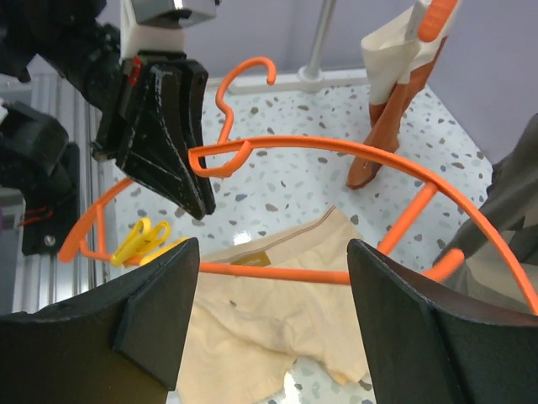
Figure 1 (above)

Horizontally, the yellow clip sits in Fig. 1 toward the left.
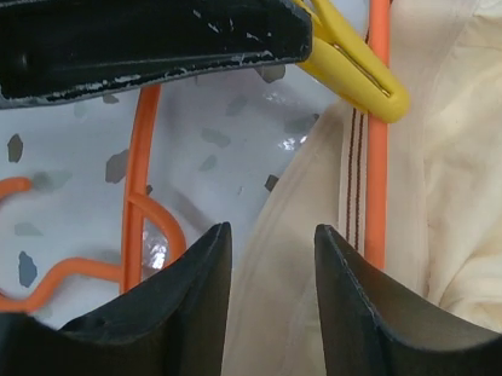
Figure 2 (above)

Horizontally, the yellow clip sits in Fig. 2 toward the right.
